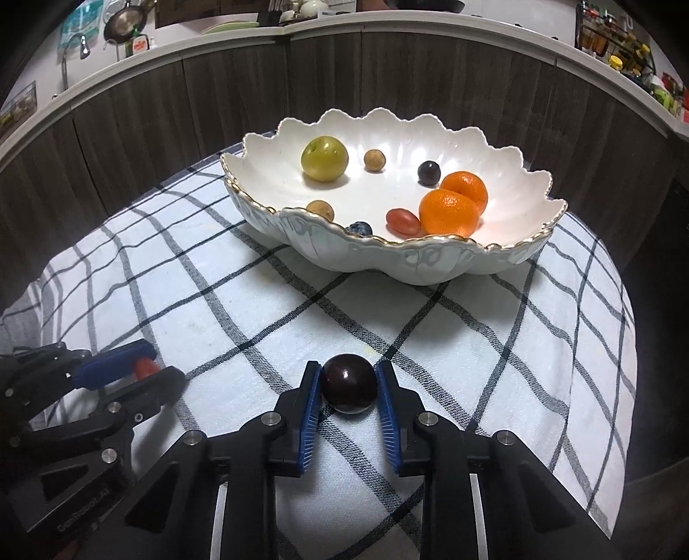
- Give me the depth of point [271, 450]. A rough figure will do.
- It's roughly 67 mm from the lens.
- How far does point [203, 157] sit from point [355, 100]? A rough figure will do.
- Roughly 586 mm in a straight line.
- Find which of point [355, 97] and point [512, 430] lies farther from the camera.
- That would be point [355, 97].
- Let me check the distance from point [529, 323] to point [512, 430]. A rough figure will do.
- approx 78 mm
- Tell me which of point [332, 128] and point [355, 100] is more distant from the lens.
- Probably point [355, 100].
